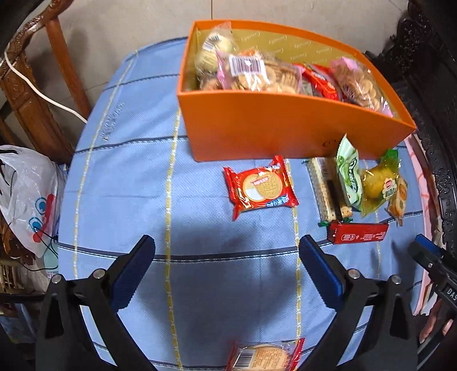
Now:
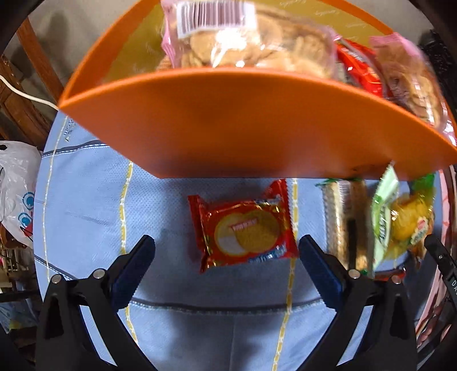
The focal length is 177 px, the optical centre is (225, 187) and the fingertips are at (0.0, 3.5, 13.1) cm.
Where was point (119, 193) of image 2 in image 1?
[164, 173]
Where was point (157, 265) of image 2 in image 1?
[198, 222]
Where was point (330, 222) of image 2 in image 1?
[315, 184]
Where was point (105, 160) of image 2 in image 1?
[148, 152]
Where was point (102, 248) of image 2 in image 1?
[147, 217]
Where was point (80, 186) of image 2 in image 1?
[124, 173]
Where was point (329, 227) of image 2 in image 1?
[315, 188]
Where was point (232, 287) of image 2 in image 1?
[256, 229]
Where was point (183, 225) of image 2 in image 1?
[217, 190]
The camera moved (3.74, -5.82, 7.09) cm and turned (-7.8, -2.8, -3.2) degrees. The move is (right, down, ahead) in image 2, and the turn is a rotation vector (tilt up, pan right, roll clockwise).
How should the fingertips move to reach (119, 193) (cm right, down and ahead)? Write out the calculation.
In image 1: (164, 173)
Lens distortion: too large to triangulate
Depth ≈ 15.2 cm
Right of the camera ≈ -10.5 cm
Down from the camera ≈ 0.5 cm
From the fingertips = (right, down, depth) − fingertips = (-10.5, 0.5, 15.2) − (0.0, 3.5, 13.1) = (-10.5, -3.0, 2.1) cm
Is that point where the fingertips would close? no
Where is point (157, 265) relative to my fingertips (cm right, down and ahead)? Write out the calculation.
In image 1: (198, 222)
Lens distortion: too large to triangulate
Depth ≈ 14.0 cm
Right of the camera ≈ -6.2 cm
Down from the camera ≈ 7.0 cm
From the fingertips = (right, down, depth) − fingertips = (-6.2, 7.0, 14.0) − (0.0, 3.5, 13.1) = (-6.2, 3.5, 0.9) cm
Is that point where the fingertips would close? no
